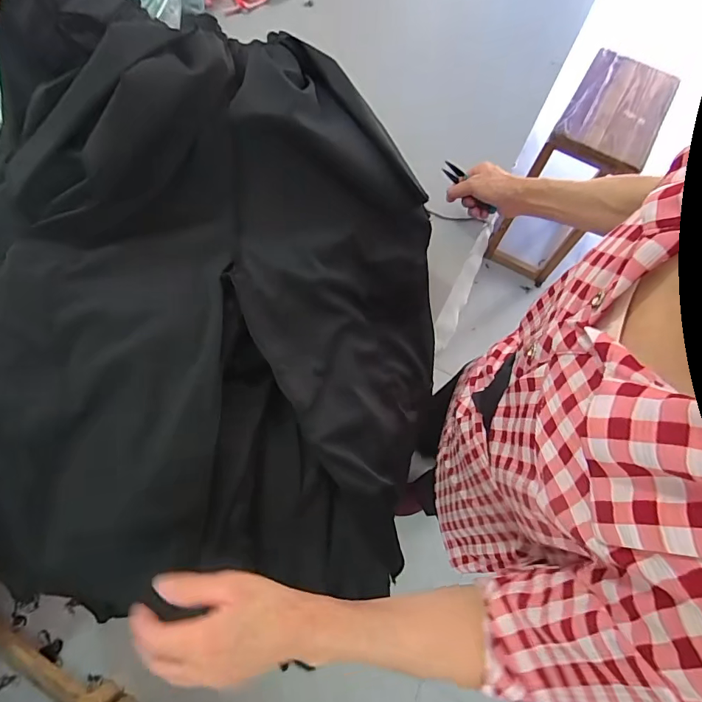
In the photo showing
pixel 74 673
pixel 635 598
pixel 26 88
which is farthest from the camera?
pixel 74 673

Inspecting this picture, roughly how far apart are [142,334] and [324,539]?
266mm

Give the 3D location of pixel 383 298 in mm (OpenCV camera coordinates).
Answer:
(39, -63, 505)

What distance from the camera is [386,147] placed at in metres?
0.464

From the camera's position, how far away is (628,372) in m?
0.205

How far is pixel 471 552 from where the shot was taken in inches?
19.58

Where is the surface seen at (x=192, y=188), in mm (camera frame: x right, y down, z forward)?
(-154, -157, 407)

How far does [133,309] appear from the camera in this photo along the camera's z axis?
38.0 centimetres

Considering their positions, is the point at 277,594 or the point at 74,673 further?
the point at 74,673

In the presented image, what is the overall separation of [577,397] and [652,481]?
0.066 metres

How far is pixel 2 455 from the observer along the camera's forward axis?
14.01 inches

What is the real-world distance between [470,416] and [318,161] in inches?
12.07

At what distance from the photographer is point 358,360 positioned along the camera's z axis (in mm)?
489

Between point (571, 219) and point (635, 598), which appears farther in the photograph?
point (571, 219)

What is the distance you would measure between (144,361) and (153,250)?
0.106m

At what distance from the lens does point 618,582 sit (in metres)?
0.207

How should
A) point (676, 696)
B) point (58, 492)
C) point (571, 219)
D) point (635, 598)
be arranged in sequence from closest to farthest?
point (676, 696), point (635, 598), point (58, 492), point (571, 219)

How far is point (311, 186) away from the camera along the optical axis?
1.417 ft

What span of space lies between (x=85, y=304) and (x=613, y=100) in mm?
1330

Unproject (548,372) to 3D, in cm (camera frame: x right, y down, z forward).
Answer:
(13.3, 1.4, 28.4)

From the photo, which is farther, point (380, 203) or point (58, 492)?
point (380, 203)

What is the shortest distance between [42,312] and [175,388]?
131 millimetres

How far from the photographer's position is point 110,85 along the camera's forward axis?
1.165ft
